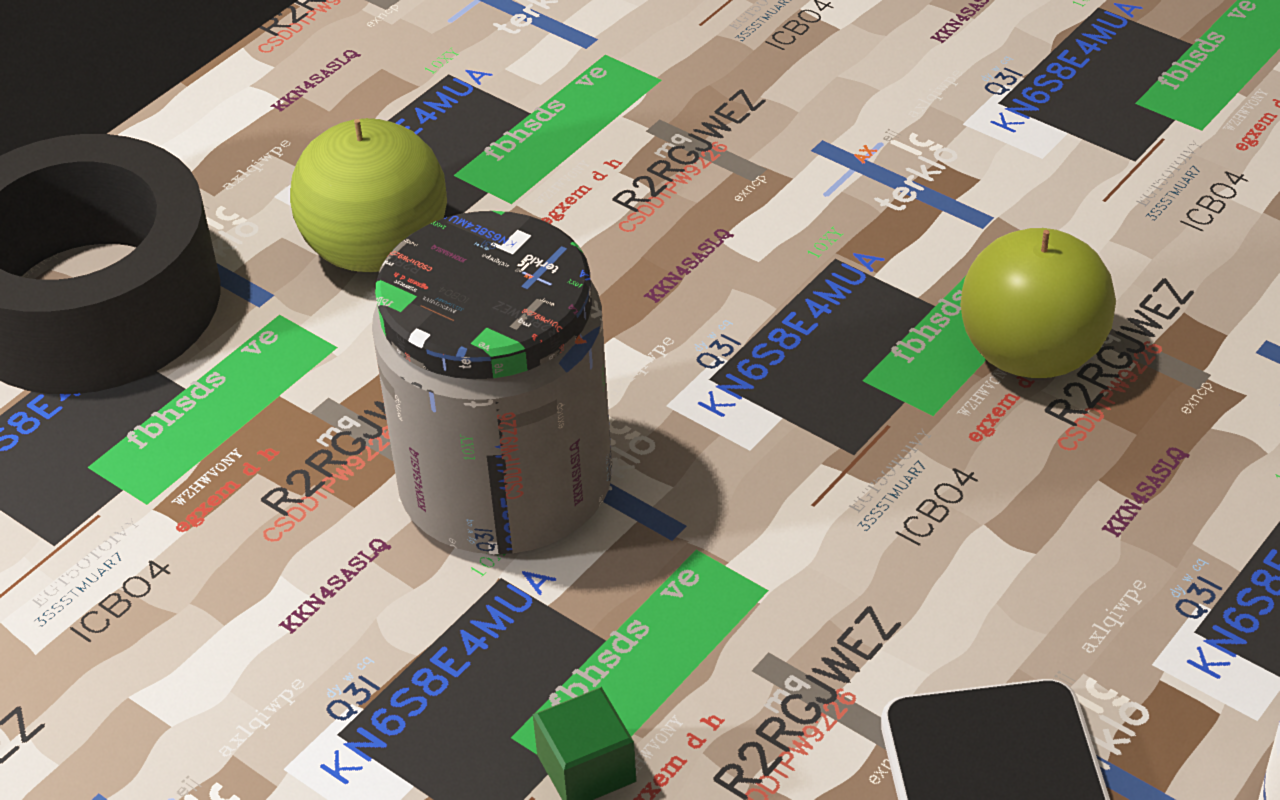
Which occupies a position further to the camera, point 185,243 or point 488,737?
point 185,243

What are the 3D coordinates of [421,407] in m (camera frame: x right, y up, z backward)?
(-0.080, -0.003, -0.849)

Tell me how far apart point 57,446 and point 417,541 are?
0.163 meters

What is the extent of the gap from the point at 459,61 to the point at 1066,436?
369 millimetres

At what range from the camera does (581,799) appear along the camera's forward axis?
0.818 metres

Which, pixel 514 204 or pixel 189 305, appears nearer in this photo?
pixel 189 305

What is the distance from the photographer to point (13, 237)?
3.329 feet

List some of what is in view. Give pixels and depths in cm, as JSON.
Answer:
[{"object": "jar", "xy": [494, 381], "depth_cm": 83.6}]

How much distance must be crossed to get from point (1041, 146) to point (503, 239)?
1.033 ft

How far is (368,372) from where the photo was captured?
38.54 inches

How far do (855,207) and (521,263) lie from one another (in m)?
0.235

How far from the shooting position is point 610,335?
0.989m

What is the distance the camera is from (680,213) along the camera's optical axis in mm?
1043

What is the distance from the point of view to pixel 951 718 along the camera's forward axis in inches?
32.78

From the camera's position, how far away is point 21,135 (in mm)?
2453

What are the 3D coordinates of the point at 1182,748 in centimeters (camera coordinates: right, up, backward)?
(19.4, -12.5, -83.0)

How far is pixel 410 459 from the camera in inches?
34.62

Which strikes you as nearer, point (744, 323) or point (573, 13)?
point (744, 323)
